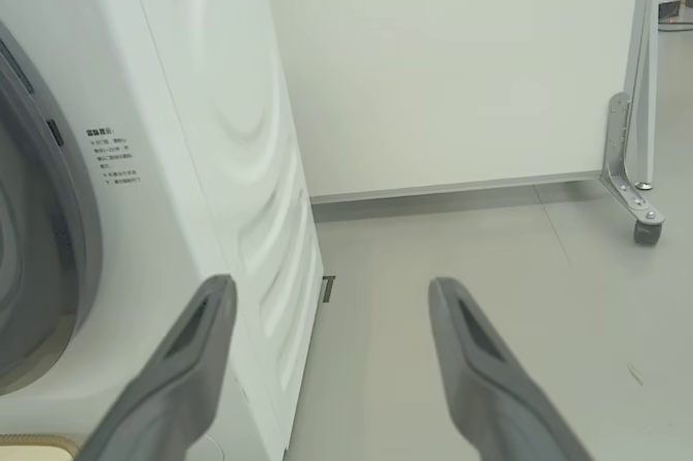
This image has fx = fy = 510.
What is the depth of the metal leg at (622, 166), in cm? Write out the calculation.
True span: about 24.5 cm
Endpoints: (607, 111), (645, 243)
Apparent span = sqrt((645 - 607)^2 + (243 - 111)^2) = 137 px
Distance from the camera = focal length * true span / apparent span = 510 * 24.5 / 137 = 91.2 cm
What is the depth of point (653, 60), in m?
0.840
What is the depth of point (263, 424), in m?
0.535
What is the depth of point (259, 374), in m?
0.534
